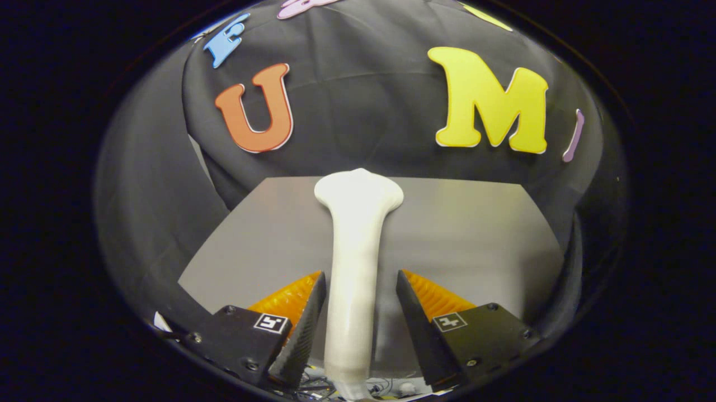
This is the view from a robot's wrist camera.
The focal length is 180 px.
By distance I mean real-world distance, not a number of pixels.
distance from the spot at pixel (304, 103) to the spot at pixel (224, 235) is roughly 13.5 inches
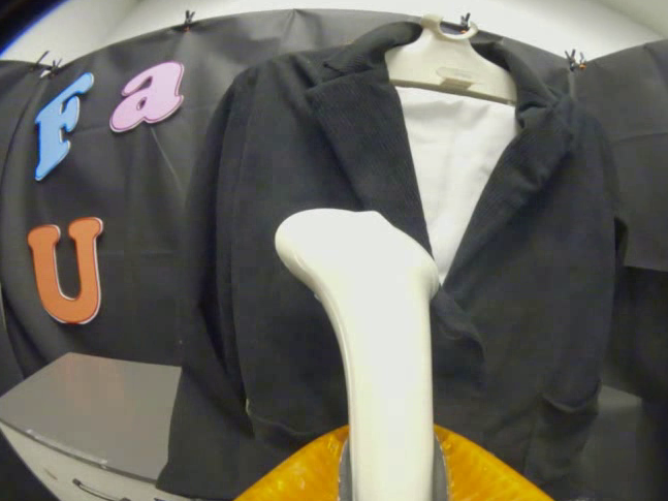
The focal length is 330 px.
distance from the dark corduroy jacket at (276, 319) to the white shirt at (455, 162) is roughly 8.0 inches
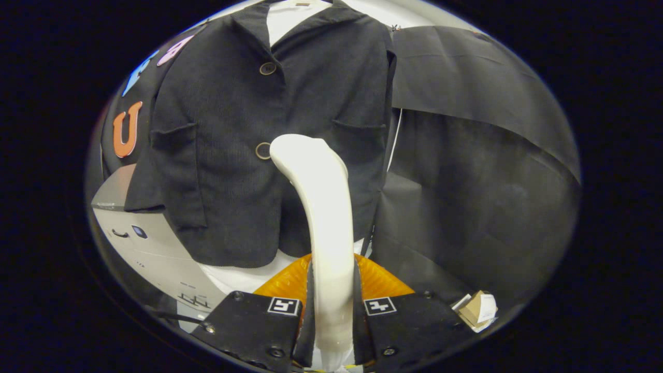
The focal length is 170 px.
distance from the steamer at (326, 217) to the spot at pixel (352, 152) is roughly 5.8 inches
